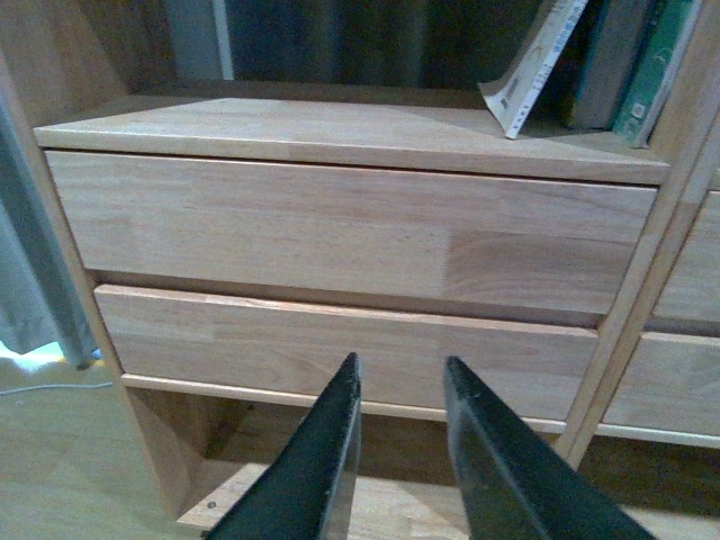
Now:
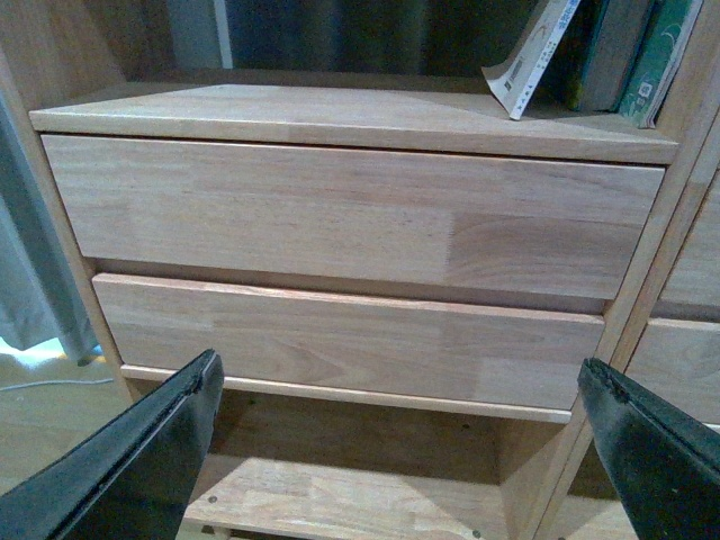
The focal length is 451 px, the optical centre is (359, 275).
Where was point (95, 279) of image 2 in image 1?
[96, 290]
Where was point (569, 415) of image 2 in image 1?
[564, 425]
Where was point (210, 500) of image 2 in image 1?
[209, 505]
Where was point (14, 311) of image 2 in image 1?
[13, 314]
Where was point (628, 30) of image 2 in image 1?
[622, 52]
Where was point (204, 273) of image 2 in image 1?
[205, 286]
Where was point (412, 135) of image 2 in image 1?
[410, 155]
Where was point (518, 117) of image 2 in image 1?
[513, 136]
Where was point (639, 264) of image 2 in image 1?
[632, 281]
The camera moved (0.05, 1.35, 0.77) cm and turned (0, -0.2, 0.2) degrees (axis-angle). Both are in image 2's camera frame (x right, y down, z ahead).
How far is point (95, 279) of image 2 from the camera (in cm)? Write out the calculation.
Same point in image 1: (96, 290)
Lens distortion: small
Without the rotation = (96, 290) rotated by (0, 0.2, -0.2) degrees = (98, 291)
Shift in y = 291 - 279 = 12 px
Pixels from centre = 291 - 275 = 16 px
Depth = (focal length * move down - pixels from centre * move ahead) / shift = (451 * 1.35 - 16 * 0.77) / 12 = (608.85 - 12.32) / 12 = 596.53 / 12 = 49.7 cm
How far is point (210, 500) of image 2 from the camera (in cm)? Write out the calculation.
Same point in image 1: (209, 505)
Lens distortion: small
Without the rotation = (209, 505) rotated by (0, 0.2, -0.2) degrees = (212, 505)
Shift in y = 505 - 500 = 5 px, too small to triangulate
Depth by eye: about 73.9 cm
